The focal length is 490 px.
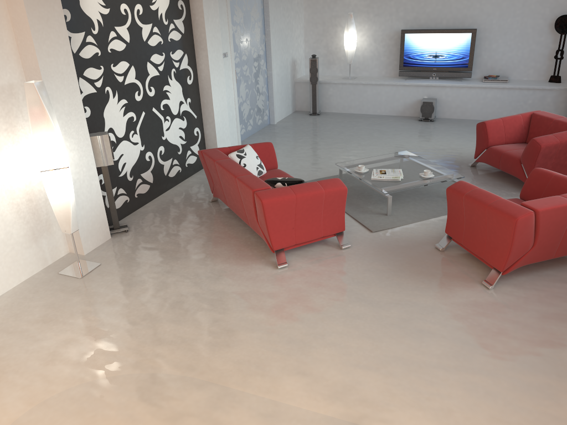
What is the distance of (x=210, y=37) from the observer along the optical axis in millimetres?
6673

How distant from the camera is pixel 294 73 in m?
10.2

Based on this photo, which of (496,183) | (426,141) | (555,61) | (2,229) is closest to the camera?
(2,229)

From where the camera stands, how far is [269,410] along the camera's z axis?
3.05 meters

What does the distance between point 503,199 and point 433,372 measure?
1636 millimetres

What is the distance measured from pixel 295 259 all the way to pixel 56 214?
223 cm

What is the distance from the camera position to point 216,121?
279 inches

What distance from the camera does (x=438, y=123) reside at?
9.04 m

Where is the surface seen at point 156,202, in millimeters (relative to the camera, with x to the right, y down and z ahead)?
(-1603, -129, 6193)

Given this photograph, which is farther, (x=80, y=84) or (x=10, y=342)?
(x=80, y=84)

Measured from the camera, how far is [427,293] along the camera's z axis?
163 inches

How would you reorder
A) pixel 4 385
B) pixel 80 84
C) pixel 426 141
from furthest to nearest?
pixel 426 141, pixel 80 84, pixel 4 385

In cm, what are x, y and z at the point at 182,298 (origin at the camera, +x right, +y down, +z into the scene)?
(-87, 74, 422)

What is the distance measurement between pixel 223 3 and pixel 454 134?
4.34m

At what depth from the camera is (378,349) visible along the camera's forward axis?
3.53 meters

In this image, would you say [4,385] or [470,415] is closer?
[470,415]

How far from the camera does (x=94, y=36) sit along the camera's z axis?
5.02 metres

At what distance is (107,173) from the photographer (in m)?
5.17

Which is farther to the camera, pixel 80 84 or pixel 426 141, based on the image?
pixel 426 141

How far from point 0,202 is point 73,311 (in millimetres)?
1164

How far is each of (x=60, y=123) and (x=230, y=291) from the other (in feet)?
7.23

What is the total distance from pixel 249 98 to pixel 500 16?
479 centimetres

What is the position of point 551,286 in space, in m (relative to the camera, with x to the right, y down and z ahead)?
(2.26, 0.63, 4.14)
